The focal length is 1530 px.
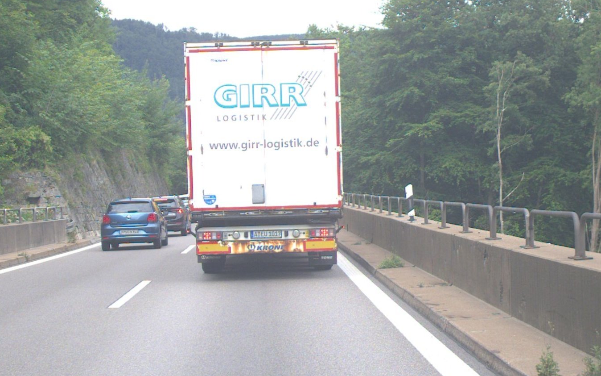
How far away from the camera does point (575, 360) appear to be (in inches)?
477

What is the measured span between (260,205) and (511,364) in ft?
39.9

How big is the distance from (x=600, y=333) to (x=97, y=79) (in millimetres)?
54228

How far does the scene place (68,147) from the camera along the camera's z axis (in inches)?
2358

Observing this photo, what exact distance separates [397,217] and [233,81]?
932 centimetres

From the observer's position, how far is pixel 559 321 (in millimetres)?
13912

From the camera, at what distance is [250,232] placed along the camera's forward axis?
81.1ft

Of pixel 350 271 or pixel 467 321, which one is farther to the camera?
pixel 350 271

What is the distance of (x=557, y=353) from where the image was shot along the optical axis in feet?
41.3

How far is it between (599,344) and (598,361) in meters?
0.30

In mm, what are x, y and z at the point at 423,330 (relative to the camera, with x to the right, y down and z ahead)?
(1301, 1492, 16169)

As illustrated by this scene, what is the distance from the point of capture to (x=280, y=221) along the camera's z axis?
28006 millimetres

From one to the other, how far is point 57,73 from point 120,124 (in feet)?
43.0

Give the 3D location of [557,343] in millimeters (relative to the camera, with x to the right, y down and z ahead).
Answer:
(2242, 1345, 13377)

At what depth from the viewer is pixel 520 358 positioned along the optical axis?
1229 centimetres

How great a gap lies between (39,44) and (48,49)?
9.08ft

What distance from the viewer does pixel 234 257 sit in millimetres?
26955

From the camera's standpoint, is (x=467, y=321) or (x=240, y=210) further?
(x=240, y=210)

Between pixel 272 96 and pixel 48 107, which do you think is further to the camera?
pixel 48 107

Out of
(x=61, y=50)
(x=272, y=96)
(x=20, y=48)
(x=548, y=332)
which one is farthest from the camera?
(x=61, y=50)

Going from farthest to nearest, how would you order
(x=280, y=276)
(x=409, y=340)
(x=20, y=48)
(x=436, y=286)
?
(x=20, y=48)
(x=280, y=276)
(x=436, y=286)
(x=409, y=340)

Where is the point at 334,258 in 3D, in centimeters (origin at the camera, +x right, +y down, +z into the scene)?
(60, 123, 2672)

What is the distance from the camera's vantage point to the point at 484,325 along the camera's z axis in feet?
49.5
